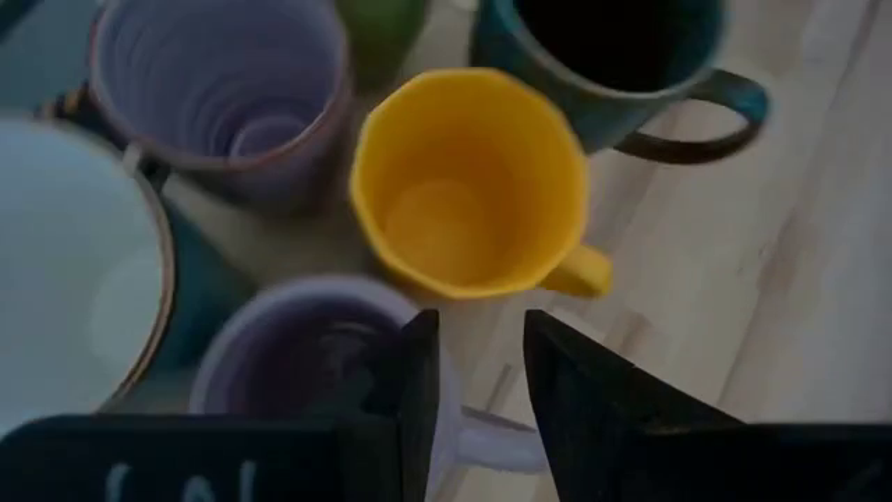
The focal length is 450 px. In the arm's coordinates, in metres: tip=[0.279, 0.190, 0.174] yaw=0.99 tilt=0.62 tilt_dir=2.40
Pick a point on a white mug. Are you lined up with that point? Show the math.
White mug: at (70, 279)
Where the gripper would land if lowered vertically: (432, 359)
Error right in the picture ≈ -0.107 m
Error up in the picture ≈ 0.014 m
Picture right, in the arm's axes = (cos(yaw), sin(yaw)) = (cos(0.99), sin(0.99)) = (0.549, 0.836)
Picture up, in the arm's axes = (-sin(yaw), cos(yaw)) = (-0.836, 0.549)
Move = error right · picture right + error up · picture up = -0.107 · (0.549, 0.836) + 0.014 · (-0.836, 0.549) = (-0.070, -0.082) m
New position = tip + move = (0.279, 0.190) + (-0.070, -0.082) = (0.209, 0.108) m
Distance to move = √((-0.070)² + (-0.082)²) = 0.108 m
Lined up (within 0.02 m)? 0.108 ≥ 0.02, so no
